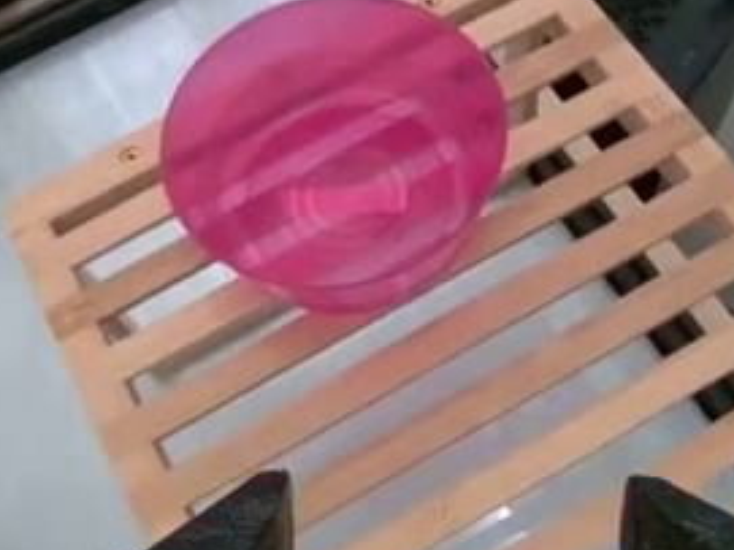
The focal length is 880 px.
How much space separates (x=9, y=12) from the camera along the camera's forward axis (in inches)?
24.97

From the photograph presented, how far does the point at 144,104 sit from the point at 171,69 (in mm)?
32

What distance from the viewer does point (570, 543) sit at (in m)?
0.276

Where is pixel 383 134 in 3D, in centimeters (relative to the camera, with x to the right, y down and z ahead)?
(0.7, -5.5, 35.5)

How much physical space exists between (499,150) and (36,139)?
1.300 feet

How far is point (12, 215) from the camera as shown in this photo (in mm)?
361

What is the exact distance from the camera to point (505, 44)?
0.374 metres

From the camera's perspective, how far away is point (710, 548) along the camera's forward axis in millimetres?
80

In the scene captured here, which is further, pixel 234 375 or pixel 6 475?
pixel 6 475

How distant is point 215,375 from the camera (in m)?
0.319

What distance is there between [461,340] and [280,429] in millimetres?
72

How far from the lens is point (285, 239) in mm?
337

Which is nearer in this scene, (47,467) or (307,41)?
(307,41)

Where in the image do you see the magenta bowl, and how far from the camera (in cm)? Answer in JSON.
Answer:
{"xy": [326, 142], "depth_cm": 35.7}

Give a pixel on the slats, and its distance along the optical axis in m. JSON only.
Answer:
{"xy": [589, 413], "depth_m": 0.295}

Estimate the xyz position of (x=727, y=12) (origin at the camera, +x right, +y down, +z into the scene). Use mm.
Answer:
(376, -271, 938)

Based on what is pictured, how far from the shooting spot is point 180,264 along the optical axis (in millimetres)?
342

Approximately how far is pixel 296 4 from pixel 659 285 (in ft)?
0.542
